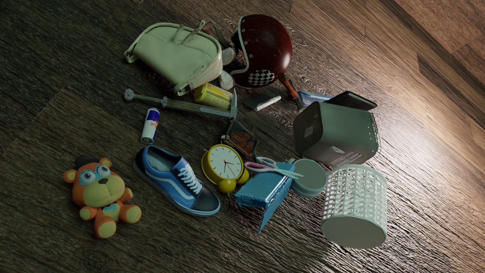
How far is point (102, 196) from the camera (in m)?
0.66
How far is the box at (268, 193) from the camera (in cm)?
95.5
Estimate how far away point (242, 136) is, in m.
1.00
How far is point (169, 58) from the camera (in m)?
0.86
